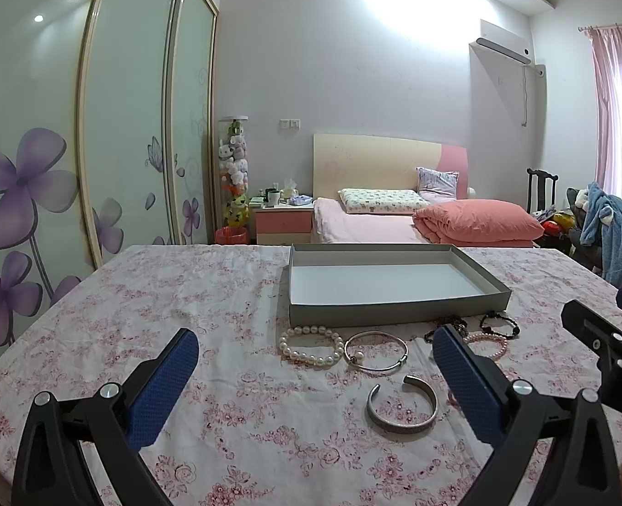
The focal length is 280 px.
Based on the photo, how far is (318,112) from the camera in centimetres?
220.4

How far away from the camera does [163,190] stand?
4.792 feet

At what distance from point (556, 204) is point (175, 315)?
3.312m

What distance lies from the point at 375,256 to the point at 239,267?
0.828 feet

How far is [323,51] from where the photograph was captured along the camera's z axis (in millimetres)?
2003

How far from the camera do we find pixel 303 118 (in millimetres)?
2215

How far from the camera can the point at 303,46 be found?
6.484 ft

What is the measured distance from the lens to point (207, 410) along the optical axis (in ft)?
0.695

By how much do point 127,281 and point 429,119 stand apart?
264.9cm

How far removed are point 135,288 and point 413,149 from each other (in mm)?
2440

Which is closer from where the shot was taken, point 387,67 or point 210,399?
point 210,399

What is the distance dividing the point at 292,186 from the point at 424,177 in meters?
1.151

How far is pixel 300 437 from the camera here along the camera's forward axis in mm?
194

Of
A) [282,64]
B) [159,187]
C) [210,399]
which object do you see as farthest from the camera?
[282,64]

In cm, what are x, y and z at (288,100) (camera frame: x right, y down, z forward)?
(-19.5, -129.4, 215.2)

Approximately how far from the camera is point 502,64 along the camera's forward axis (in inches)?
79.00

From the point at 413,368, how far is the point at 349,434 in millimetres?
107

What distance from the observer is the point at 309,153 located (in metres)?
2.321

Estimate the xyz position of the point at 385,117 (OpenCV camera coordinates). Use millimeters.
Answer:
(653, -1194, 2238)

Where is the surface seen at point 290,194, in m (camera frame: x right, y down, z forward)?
(-0.166, -0.481, 2.288)

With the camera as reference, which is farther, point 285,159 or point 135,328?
point 285,159

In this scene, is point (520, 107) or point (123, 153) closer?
point (123, 153)

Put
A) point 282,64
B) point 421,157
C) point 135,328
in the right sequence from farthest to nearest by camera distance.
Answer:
point 421,157, point 282,64, point 135,328
